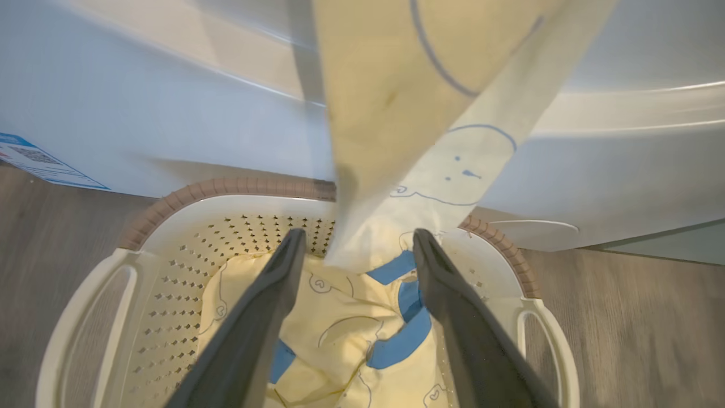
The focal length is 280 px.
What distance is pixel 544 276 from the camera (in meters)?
0.392

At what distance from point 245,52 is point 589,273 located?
53.2 centimetres

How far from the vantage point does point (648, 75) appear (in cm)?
10.5

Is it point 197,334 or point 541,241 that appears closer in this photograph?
point 197,334

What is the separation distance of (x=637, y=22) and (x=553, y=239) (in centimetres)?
29.4

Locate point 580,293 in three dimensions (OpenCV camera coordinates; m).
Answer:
(0.324, 0.145, 0.401)

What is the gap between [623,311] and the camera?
41.5 centimetres

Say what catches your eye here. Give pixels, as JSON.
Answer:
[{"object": "blue QR sticker", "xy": [33, 162]}, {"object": "basket", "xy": [226, 186]}]

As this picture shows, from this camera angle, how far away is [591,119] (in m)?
0.121

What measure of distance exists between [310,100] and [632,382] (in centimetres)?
59.1

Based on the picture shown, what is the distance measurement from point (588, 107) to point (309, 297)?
10.11 inches

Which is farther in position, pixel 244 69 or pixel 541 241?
pixel 541 241

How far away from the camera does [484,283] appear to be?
0.225 metres

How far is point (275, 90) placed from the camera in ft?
0.404

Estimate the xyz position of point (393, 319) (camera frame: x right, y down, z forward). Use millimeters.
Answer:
(30, 119, 268)

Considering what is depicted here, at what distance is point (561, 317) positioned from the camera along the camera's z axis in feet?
1.250

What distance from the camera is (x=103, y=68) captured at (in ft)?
0.384

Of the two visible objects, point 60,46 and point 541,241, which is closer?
point 60,46
